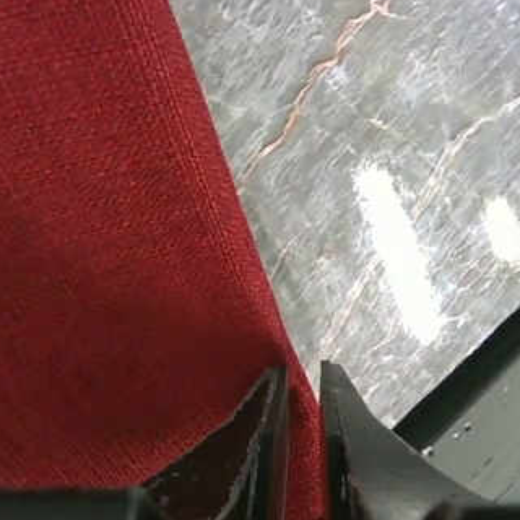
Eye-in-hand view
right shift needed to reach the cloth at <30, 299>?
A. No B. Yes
A

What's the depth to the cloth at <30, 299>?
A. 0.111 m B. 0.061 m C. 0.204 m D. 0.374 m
A

